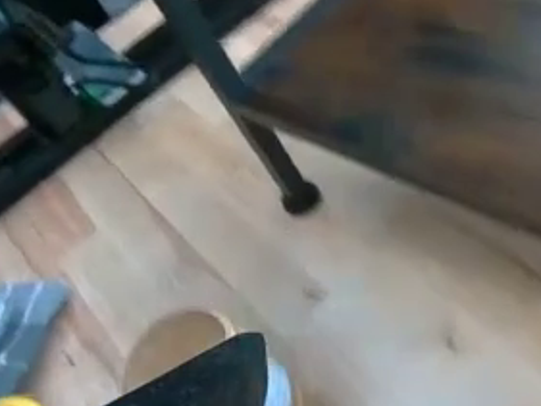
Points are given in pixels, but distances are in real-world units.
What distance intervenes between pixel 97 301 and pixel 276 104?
0.782ft

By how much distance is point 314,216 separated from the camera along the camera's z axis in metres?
0.462

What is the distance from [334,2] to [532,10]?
0.129m

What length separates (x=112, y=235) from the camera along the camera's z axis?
0.549 metres

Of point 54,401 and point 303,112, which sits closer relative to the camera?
point 303,112

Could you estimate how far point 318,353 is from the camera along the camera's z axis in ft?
1.265

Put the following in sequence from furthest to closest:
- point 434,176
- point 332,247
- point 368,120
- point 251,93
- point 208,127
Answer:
point 208,127
point 332,247
point 251,93
point 368,120
point 434,176

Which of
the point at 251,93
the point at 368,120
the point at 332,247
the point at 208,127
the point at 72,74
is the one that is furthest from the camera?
the point at 72,74

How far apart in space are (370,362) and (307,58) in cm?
18.3

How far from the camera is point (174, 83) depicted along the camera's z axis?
659 millimetres

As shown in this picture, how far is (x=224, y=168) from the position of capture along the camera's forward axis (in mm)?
542

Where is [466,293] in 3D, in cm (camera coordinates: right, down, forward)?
(11.9, 5.5, 36.3)

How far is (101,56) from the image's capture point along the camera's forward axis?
0.701 meters

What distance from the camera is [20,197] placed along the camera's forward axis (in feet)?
2.103

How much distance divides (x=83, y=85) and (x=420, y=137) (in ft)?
1.458

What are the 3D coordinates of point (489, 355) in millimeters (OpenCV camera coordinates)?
(123, 86, 332)

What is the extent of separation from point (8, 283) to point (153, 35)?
305mm

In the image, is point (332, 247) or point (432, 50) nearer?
point (432, 50)

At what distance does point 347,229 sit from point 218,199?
0.414ft

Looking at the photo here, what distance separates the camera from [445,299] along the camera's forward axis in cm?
36.8

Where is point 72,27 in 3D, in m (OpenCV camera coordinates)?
(-0.214, -0.194, 0.775)

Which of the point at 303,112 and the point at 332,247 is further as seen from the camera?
the point at 332,247

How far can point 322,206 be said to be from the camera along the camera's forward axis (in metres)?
0.463
